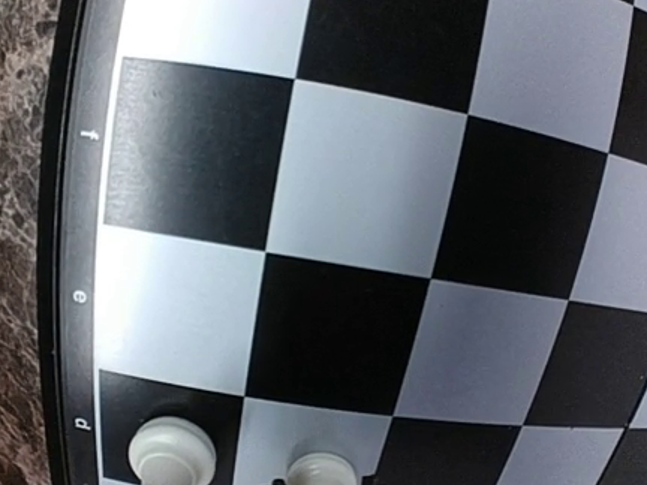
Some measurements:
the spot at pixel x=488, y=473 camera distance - 11.0 cm
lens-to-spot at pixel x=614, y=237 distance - 9.5 cm
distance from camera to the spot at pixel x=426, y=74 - 8.6 cm
